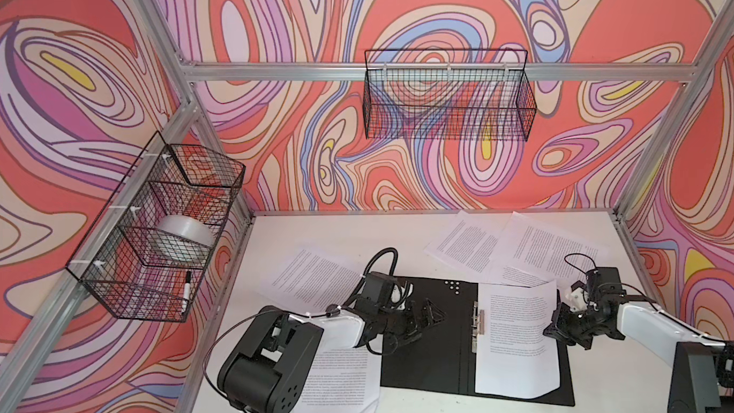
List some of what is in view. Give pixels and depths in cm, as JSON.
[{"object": "metal folder clip", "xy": [478, 322], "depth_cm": 97.8}, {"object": "white tape roll", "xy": [178, 240], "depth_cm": 70.9}]
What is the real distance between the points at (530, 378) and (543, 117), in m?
0.67
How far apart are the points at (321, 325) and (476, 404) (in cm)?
48.5
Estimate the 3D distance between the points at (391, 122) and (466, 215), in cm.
37.7
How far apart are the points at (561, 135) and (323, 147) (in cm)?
66.4
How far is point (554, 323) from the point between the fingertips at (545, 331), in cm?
11.1
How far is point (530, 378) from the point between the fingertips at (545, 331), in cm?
11.8
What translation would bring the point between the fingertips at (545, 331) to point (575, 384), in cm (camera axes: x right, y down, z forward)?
5.2, 11.0, -4.8
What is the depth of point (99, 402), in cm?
69.0
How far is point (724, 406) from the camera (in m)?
0.46
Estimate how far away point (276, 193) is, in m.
1.22
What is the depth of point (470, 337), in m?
0.96
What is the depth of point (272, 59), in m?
0.92
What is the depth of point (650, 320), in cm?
59.9
